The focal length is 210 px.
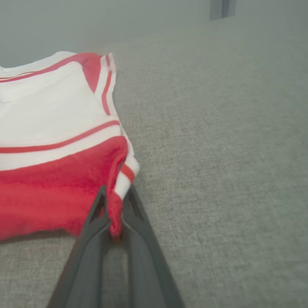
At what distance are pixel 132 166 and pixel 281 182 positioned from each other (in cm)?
7.0

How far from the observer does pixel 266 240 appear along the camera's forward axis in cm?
9.1

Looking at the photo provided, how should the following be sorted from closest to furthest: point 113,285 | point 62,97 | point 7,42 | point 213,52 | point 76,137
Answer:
point 113,285, point 76,137, point 62,97, point 213,52, point 7,42

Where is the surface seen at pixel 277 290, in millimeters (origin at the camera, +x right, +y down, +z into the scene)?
(42, 47, 80)

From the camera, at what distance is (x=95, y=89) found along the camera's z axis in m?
0.163

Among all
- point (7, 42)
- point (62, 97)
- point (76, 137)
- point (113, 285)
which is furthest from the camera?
point (7, 42)

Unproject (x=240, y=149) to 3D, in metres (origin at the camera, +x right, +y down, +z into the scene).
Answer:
(0.046, -0.003, 0.124)

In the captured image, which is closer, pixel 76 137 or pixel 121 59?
pixel 76 137

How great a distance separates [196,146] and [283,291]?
0.072 metres

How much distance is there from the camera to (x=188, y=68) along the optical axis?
194mm

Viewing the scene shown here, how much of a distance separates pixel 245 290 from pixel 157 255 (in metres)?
0.039

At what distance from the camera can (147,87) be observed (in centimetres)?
17.8

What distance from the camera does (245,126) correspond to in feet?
0.445

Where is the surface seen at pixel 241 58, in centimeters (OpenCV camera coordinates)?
(7.4, -8.2, 19.6)

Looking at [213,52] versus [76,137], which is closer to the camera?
[76,137]

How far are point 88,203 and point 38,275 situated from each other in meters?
0.037

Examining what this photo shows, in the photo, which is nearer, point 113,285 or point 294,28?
point 113,285

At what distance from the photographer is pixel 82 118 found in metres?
0.129

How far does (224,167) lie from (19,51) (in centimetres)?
65.3

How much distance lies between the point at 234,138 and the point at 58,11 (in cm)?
57.5

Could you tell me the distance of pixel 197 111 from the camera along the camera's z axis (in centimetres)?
14.8

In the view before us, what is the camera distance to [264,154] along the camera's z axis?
4.73 inches

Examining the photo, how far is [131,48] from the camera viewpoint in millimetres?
255
